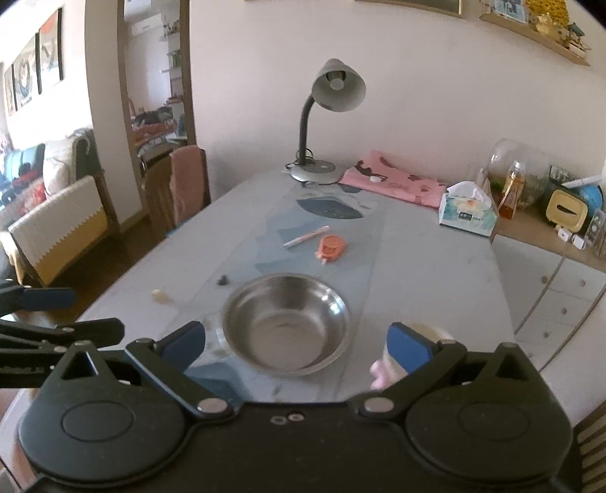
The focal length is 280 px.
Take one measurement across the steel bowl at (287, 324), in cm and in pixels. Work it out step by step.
Physical span ≈ 18.4 cm
Edges: (222, 331), (348, 319)
Span in the image = √((348 − 222)² + (331 − 319)²) = 127 px
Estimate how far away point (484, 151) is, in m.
0.83
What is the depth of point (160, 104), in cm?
308.8
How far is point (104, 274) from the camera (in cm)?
163.1
